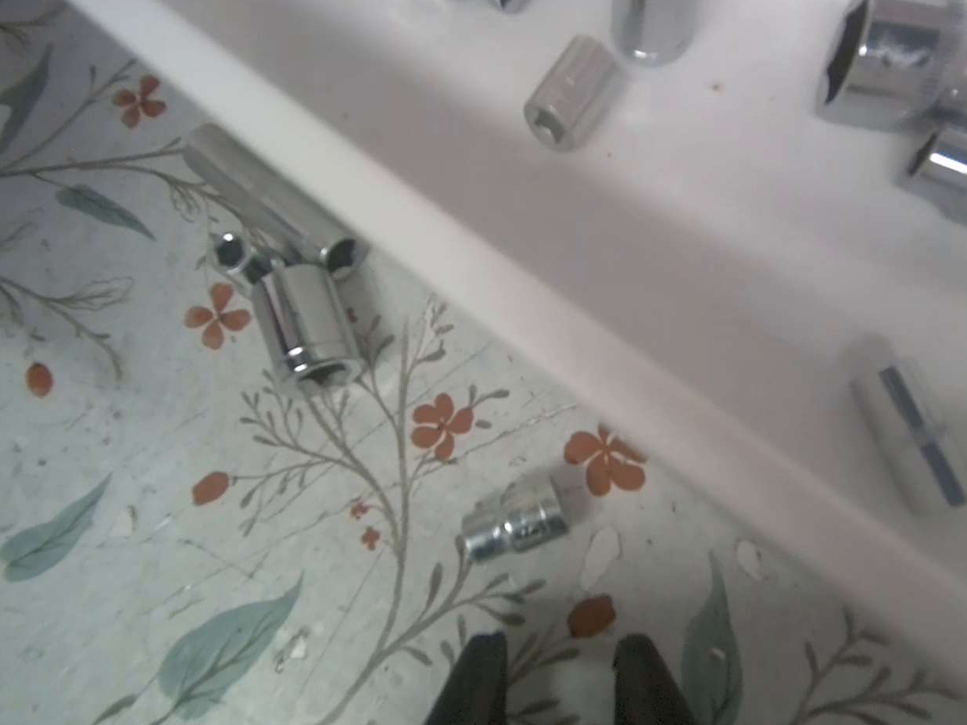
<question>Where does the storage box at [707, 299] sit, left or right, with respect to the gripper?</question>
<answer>right</answer>
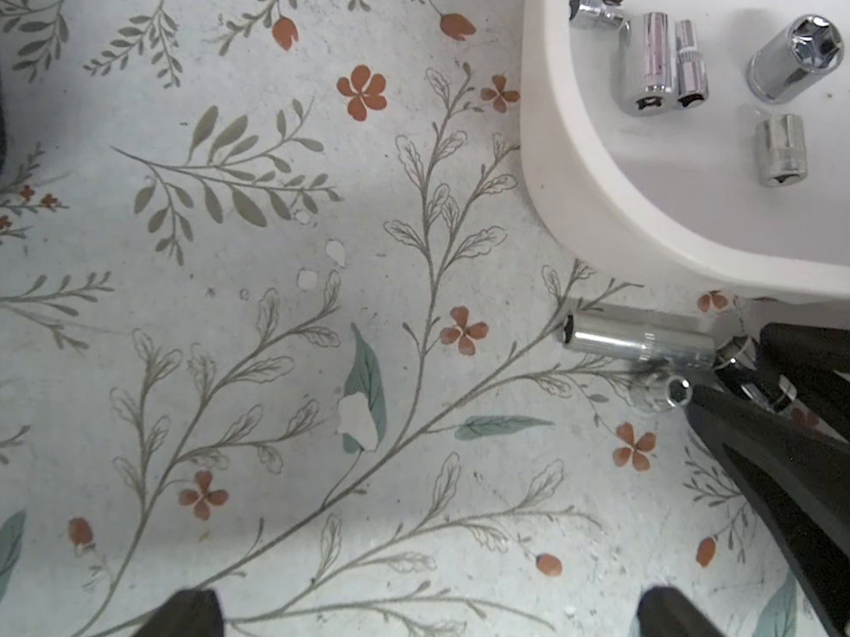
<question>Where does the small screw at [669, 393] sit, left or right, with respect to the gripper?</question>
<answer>right</answer>
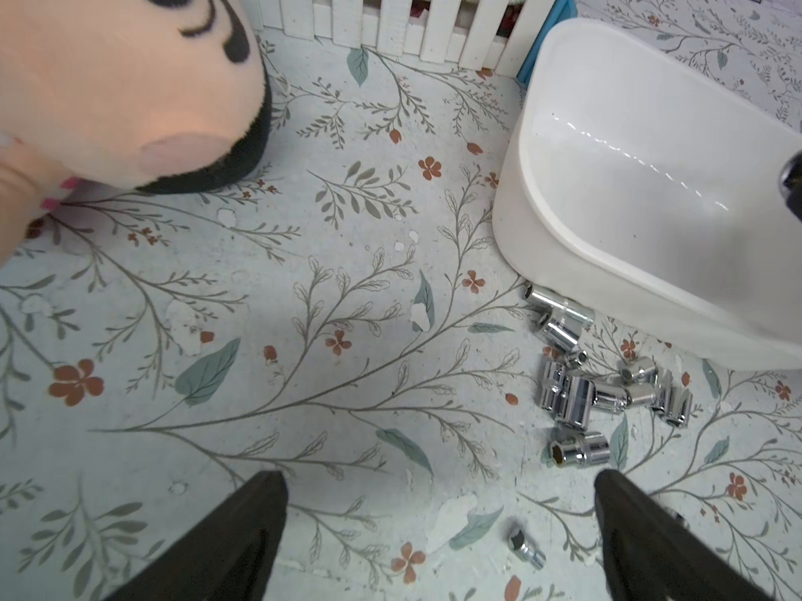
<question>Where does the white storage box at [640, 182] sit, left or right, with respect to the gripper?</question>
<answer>right</answer>
